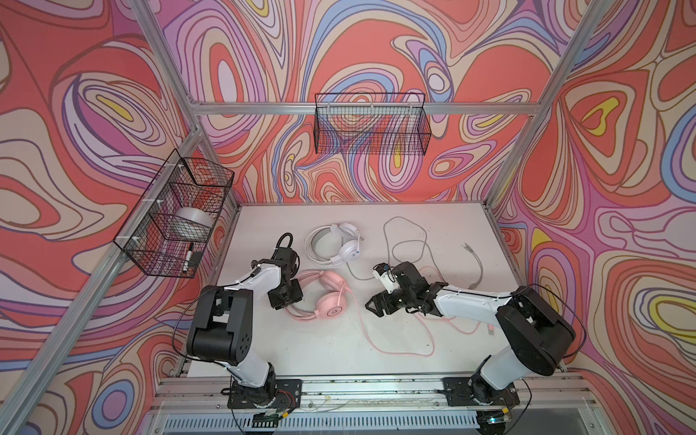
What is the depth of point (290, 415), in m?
0.712
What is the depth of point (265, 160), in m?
1.107
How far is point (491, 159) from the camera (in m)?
1.125
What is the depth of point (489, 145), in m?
1.083
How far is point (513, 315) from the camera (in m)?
0.468
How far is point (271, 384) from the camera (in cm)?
66.1
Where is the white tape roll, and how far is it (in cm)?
(187, 223), 71.1 cm
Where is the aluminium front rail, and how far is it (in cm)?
(406, 394), 75.4 cm
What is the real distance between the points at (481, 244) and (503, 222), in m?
0.193
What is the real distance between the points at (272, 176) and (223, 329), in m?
0.817
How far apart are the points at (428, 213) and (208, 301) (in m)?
1.011
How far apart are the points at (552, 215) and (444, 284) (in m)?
0.529
